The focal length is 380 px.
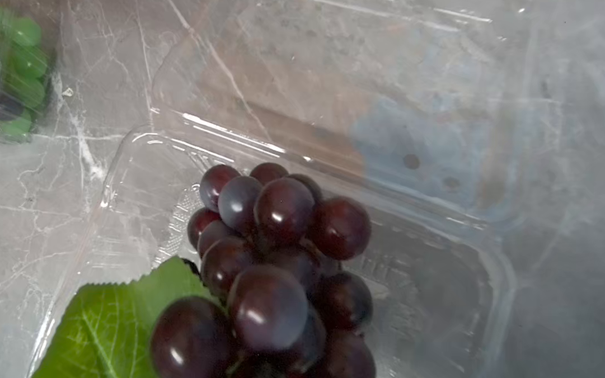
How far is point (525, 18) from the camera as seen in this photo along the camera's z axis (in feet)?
0.742

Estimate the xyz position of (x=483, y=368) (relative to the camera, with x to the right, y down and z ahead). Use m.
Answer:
(0.084, 0.079, 0.201)

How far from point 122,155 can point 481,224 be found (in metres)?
0.209

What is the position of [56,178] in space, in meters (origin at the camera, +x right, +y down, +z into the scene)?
(-0.163, -0.006, 0.227)

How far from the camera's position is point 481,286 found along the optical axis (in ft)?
0.679

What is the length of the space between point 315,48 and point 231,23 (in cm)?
5.8

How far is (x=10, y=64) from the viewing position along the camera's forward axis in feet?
0.677

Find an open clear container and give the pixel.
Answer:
(490,283)

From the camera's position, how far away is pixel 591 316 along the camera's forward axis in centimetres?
20.3

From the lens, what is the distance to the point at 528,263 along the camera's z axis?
8.18 inches

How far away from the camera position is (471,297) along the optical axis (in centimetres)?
20.6

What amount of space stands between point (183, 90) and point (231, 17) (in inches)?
2.16

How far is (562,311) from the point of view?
0.204 metres

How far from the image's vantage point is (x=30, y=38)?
22.1cm

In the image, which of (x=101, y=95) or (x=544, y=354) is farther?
(x=101, y=95)

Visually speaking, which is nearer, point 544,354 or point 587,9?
point 544,354

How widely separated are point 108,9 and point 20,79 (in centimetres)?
7.6
